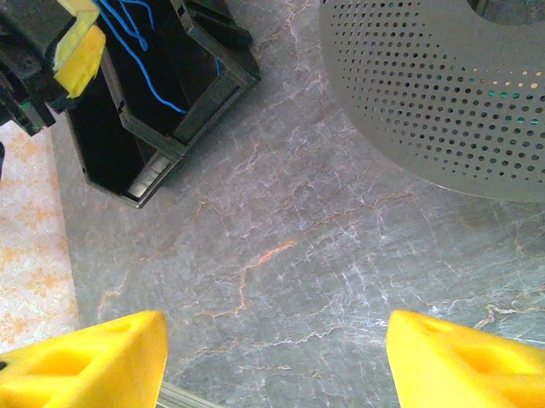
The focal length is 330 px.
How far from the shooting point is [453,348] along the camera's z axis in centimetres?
7.0

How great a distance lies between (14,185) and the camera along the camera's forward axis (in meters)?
0.670

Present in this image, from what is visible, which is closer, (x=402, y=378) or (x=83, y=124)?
(x=402, y=378)

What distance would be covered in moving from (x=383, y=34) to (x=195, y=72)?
24.5 cm

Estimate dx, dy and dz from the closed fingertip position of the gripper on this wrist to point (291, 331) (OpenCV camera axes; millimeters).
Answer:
(15, 88, 221)

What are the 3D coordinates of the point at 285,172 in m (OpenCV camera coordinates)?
(0.009, -0.026, 0.301)

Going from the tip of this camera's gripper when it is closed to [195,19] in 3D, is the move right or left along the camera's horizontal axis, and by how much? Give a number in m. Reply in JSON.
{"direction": "left", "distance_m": 0.061}

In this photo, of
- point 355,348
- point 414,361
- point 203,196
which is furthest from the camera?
point 203,196

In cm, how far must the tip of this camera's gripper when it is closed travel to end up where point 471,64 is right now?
13.9

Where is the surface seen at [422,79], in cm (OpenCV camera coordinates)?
(7.1, -5.9, 15.9)

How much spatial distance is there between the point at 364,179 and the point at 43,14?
0.245 meters

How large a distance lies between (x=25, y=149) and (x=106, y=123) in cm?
40.1

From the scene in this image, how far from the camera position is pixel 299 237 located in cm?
29.8

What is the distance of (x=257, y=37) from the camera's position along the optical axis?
306 mm

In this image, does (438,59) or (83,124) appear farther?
(83,124)

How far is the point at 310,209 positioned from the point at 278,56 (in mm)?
138

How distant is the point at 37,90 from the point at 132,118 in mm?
91

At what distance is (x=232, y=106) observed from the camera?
29.9 cm

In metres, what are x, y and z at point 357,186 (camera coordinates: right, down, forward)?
(0.063, -0.011, 0.258)

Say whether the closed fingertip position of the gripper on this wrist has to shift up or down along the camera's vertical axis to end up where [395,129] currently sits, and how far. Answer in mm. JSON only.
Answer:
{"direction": "up", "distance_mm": 72}

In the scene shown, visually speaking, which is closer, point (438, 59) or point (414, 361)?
point (414, 361)

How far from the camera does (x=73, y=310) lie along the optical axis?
722mm

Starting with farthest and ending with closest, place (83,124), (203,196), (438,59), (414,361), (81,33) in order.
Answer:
(83,124)
(203,196)
(81,33)
(438,59)
(414,361)

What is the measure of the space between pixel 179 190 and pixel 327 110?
219 millimetres

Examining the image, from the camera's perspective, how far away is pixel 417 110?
0.161 metres

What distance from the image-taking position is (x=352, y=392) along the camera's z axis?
279 mm

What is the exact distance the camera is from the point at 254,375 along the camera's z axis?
354mm
